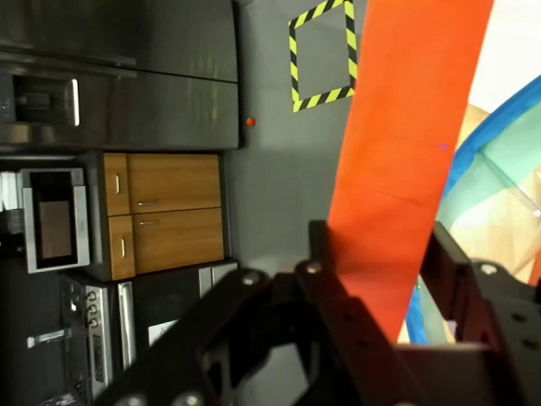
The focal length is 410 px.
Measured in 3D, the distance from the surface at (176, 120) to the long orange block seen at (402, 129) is 7.9 feet.
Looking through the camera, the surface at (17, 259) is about 9.2 feet away.
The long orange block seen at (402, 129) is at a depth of 0.5 feet.
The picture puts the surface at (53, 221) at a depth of 8.1 feet.
